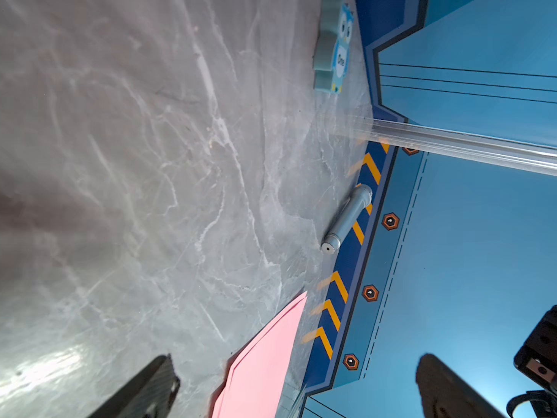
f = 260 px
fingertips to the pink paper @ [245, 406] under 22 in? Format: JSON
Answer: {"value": true}
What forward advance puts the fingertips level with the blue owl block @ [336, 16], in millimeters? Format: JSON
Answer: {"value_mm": 218}
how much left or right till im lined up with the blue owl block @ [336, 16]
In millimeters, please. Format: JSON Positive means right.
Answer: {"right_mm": 35}
